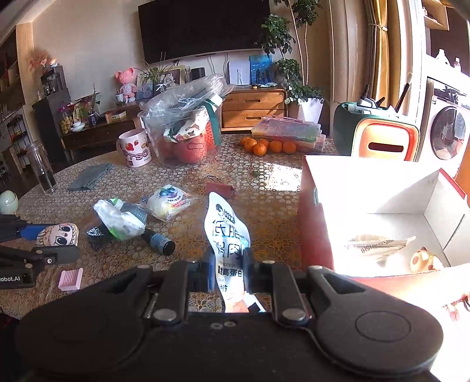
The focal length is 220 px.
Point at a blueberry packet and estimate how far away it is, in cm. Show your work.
Pixel: (170, 201)
Edges: (150, 214), (183, 190)
Apparent size = √((183 - 150)² + (214 - 190)²) = 41 px
Real size ≈ 7.2 cm
Depth = focal length · real size / apparent size = 220 · 7.2 / 41 = 38.6 cm
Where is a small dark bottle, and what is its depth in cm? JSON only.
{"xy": [160, 241], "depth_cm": 30.1}
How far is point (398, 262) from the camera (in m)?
0.240
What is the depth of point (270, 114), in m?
1.605
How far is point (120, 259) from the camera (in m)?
0.307
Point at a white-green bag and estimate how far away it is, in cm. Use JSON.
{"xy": [120, 217], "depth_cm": 29.2}
